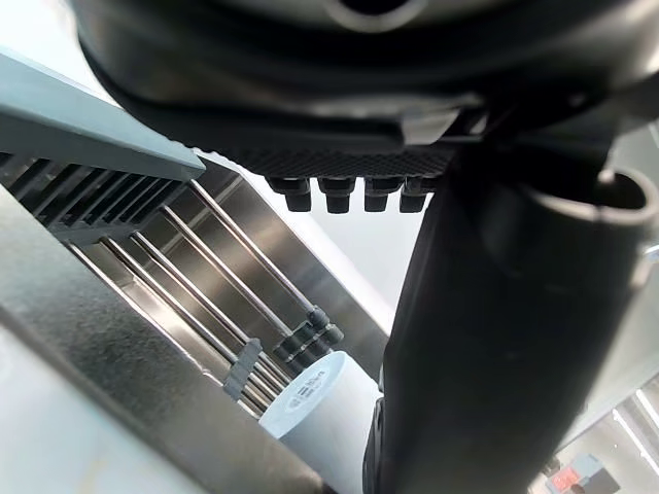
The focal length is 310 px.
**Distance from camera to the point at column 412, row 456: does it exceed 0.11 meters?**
No

